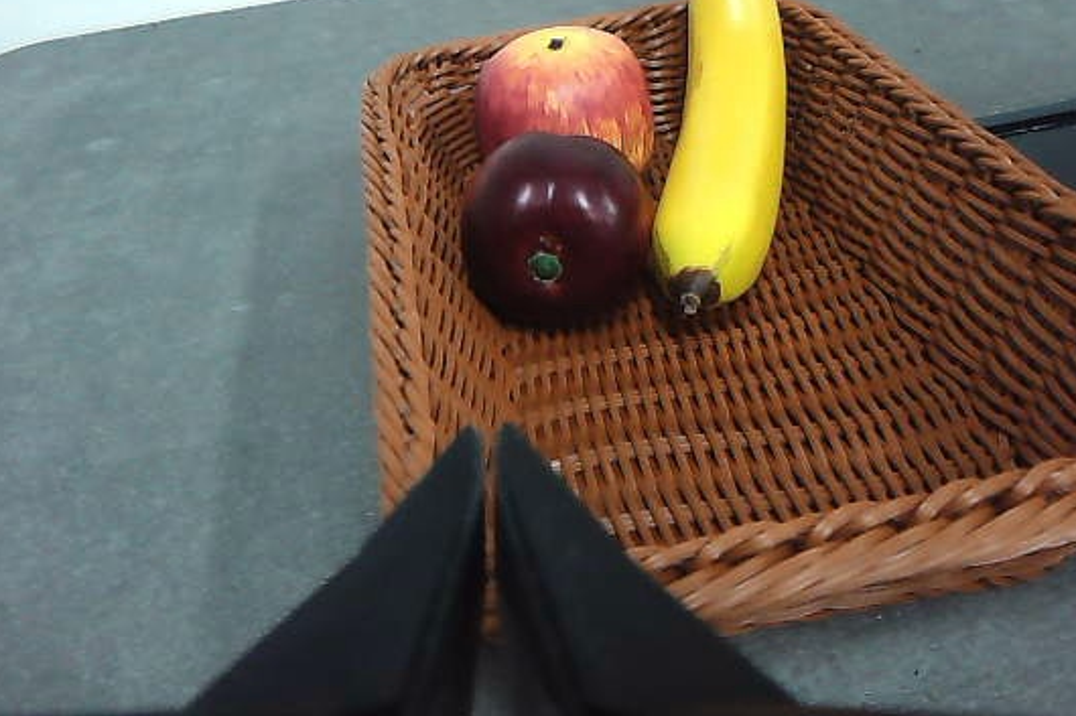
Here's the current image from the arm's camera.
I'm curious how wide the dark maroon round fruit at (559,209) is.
Close to 60 mm.
